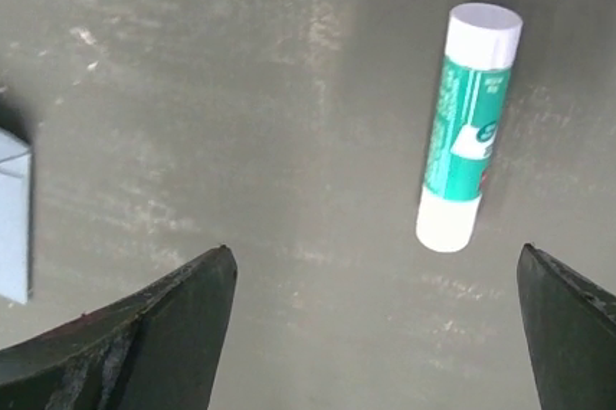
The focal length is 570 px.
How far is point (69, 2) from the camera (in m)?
0.18
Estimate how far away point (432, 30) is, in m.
0.17
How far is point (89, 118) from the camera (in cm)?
21.1
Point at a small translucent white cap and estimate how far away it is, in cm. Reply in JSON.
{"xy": [484, 32], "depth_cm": 15.0}
